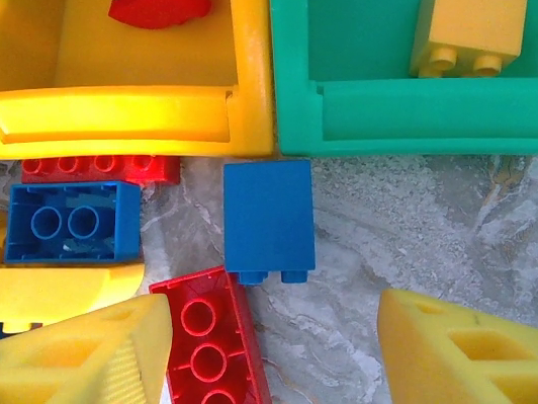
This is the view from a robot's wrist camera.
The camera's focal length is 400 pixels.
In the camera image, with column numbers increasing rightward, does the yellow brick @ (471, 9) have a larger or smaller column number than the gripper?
larger

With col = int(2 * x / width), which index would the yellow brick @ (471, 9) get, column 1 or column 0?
column 1

